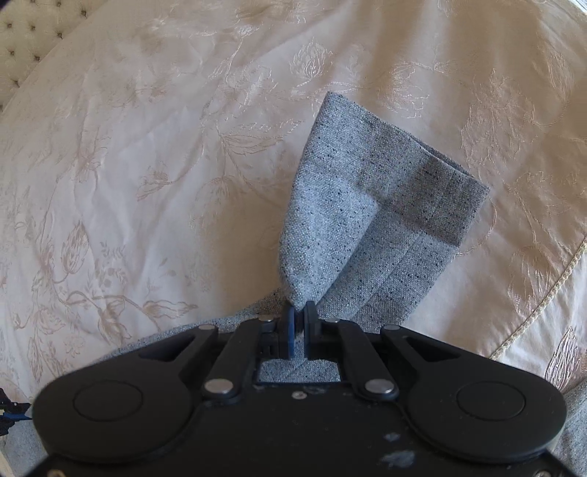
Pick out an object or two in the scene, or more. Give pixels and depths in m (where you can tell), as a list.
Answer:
- hemmed cuff (440, 206): 0.145 m
- tufted headboard (22, 40)
- bedspread (147, 165): 0.240 m

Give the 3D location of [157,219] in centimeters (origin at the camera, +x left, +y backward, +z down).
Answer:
(12.7, -21.6, -1.8)

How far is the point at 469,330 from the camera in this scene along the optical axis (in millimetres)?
144

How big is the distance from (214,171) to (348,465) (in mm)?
225

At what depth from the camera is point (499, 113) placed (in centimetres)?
15.9

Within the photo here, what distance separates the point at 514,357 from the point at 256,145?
24.9 cm

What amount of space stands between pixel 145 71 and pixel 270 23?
8.28 inches

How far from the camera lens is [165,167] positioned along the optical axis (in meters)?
0.233

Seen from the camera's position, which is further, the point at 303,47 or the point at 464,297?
the point at 303,47

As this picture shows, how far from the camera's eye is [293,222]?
0.139 meters

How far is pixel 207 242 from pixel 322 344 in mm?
139

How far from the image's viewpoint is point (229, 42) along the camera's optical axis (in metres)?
0.286

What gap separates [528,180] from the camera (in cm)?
14.6

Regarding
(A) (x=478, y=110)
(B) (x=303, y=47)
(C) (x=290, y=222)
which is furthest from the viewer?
(B) (x=303, y=47)

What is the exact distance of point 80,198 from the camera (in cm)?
24.6

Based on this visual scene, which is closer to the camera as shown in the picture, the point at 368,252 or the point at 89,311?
the point at 368,252

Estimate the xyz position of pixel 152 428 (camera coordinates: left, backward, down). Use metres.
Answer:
(0.029, -0.038, 0.036)

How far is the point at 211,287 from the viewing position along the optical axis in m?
0.190
